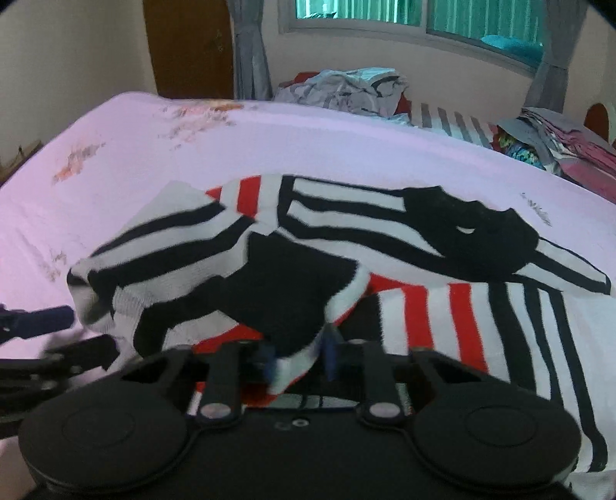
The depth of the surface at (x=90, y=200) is 30 cm.
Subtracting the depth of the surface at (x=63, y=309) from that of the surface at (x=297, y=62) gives 134 cm.
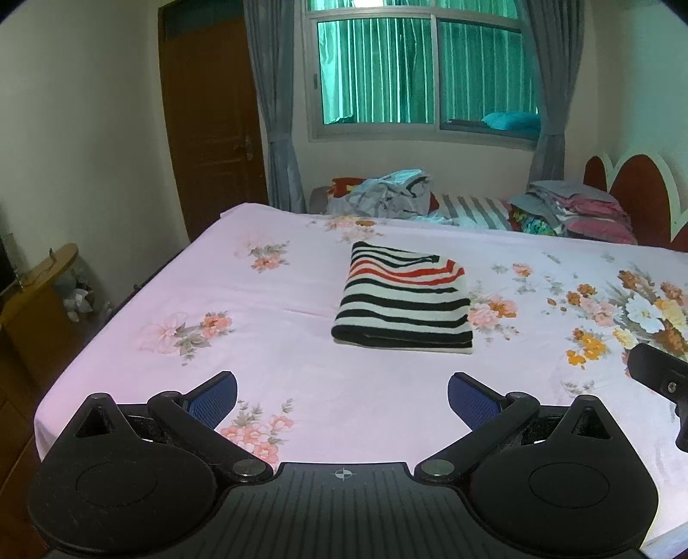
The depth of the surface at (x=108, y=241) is 177 cm.
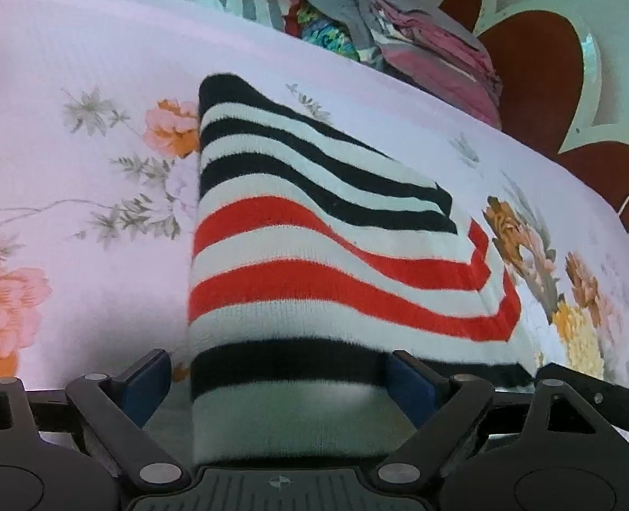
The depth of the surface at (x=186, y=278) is 21 cm.
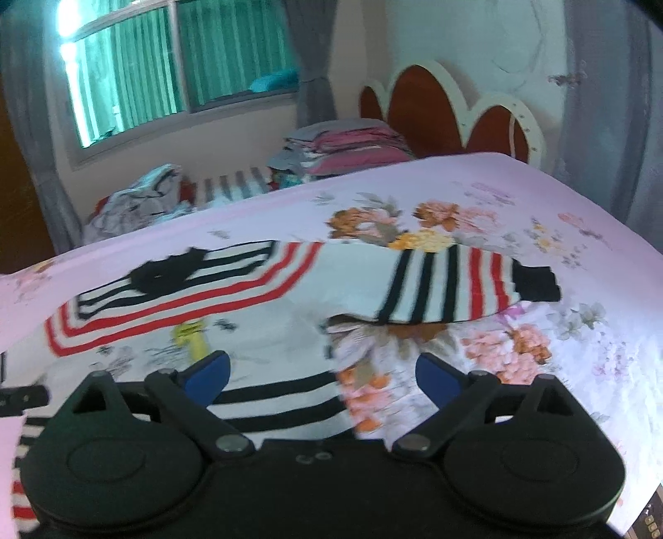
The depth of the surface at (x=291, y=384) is 30 cm.
